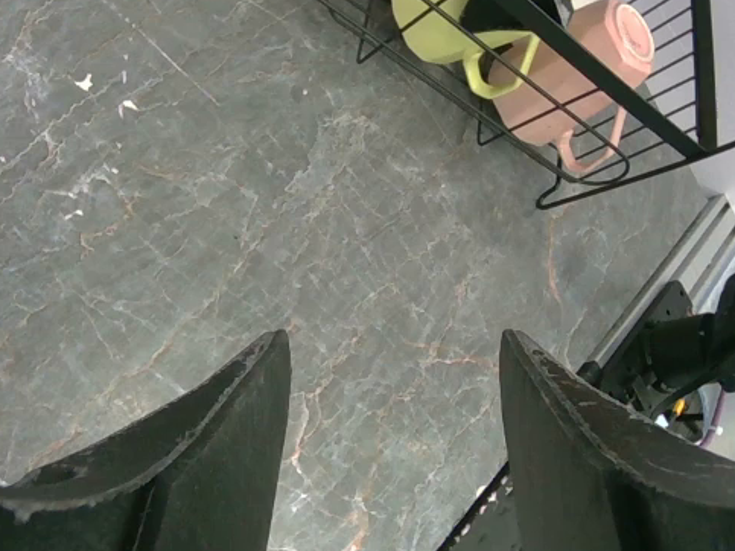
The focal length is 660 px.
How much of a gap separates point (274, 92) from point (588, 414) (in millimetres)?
385

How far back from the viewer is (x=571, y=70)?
47.3 cm

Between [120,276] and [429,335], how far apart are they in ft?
0.69

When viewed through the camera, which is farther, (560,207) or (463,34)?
(560,207)

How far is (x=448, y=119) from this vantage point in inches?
20.97

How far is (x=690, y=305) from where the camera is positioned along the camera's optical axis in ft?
2.19

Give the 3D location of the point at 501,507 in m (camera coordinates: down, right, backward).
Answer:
(0.163, 0.095, -0.461)

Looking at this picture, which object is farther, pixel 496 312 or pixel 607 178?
pixel 607 178

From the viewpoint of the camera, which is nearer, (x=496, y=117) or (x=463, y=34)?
(x=463, y=34)

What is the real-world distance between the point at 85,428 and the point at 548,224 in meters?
0.41

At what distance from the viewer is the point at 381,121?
488 mm

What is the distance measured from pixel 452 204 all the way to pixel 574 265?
5.79 inches

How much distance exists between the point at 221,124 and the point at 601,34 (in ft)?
0.89

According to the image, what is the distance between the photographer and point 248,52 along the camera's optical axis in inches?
17.10

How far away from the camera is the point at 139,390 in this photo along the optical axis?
34.4 centimetres

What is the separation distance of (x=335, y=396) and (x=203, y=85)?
20.8 centimetres

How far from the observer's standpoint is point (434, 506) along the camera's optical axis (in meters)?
0.43

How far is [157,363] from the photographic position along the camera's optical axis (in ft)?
1.16

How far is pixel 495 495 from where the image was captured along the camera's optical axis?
0.46 metres

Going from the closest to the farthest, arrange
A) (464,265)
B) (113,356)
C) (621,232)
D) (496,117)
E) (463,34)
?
(113,356) < (463,34) < (464,265) < (496,117) < (621,232)

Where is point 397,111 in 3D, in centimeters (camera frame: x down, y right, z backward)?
(-12.6, 2.4, -50.0)

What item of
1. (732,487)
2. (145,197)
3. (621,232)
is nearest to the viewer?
(732,487)

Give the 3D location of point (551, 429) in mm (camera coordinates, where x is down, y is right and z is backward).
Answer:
(23, 27, -96)
